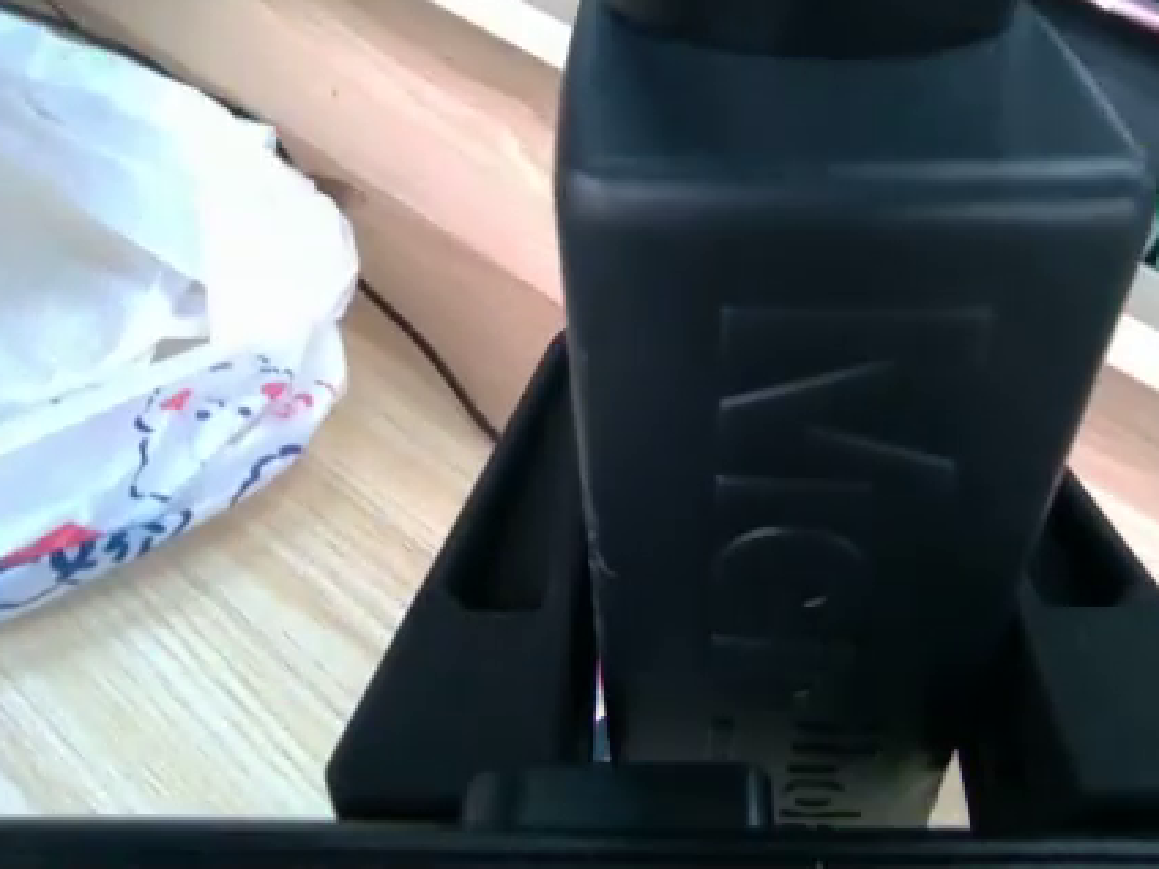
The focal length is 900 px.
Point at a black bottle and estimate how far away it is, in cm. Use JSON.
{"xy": [826, 211], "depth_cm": 5.1}
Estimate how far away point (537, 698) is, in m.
0.07
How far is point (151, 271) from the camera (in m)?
0.40
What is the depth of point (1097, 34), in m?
1.78
